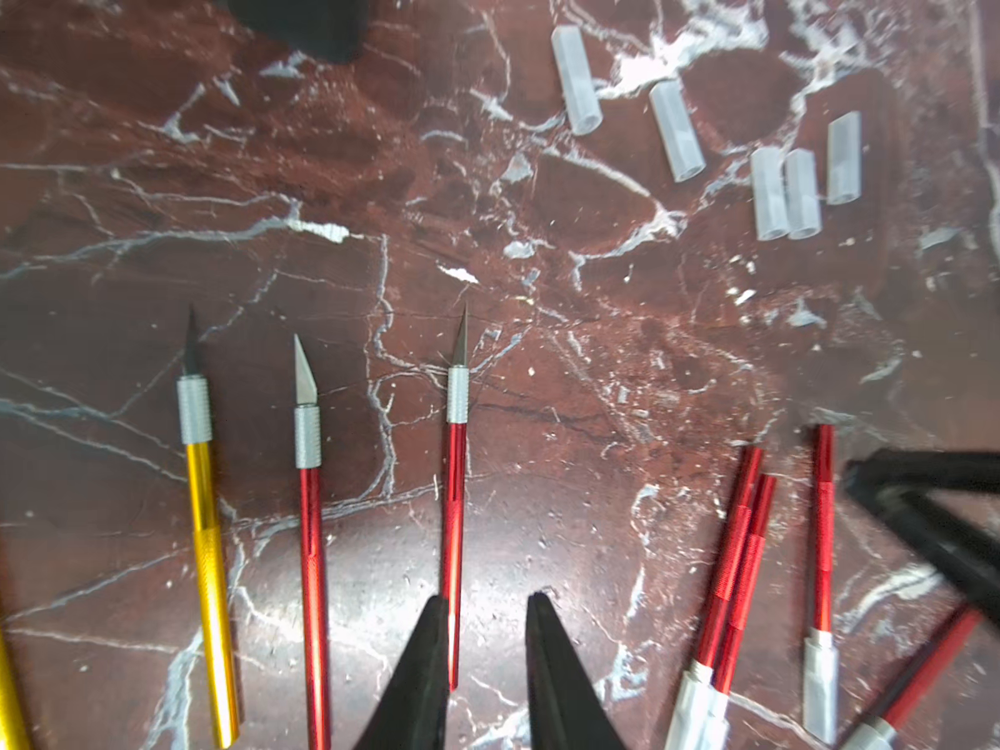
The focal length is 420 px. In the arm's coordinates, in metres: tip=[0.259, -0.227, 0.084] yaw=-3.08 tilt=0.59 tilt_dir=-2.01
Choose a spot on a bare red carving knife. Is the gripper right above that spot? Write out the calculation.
Bare red carving knife: at (455, 507)
Spot straight below the gripper: (429, 520)
Gap right in the picture ≈ 0.010 m
Gap up in the picture ≈ 0.004 m
Picture right, in the arm's axes = (cos(yaw), sin(yaw)) = (cos(-3.08), sin(-3.08)) = (-0.998, -0.062)
Picture up, in the arm's axes = (-sin(yaw), cos(yaw)) = (0.062, -0.998)
Move = gap right * picture right + gap up * picture up = 0.010 * (-0.998, -0.062) + 0.004 * (0.062, -0.998) = (-0.010, -0.005) m
Target = tip + move = (0.259, -0.227) + (-0.010, -0.005) = (0.249, -0.232) m
Distance to move = sqrt((-0.010)^2 + (-0.005)^2) = 0.011 m
Lined up (within 0.02 m)? 0.011 < 0.02, so yes
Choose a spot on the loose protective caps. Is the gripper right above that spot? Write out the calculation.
Loose protective caps: at (803, 194)
Spot straight below the gripper: (429, 520)
Gap right in the picture ≈ 0.182 m
Gap up in the picture ≈ 0.138 m
Picture right, in the arm's axes = (cos(yaw), sin(yaw)) = (cos(-3.08), sin(-3.08)) = (-0.998, -0.062)
Picture up, in the arm's axes = (-sin(yaw), cos(yaw)) = (0.062, -0.998)
Move = gap right * picture right + gap up * picture up = 0.182 * (-0.998, -0.062) + 0.138 * (0.062, -0.998) = (-0.173, -0.149) m
Target = tip + move = (0.259, -0.227) + (-0.173, -0.149) = (0.086, -0.376) m
Distance to move = sqrt((-0.173)^2 + (-0.149)^2) = 0.228 m
Lined up (within 0.02 m)? 0.228 >= 0.02, so no
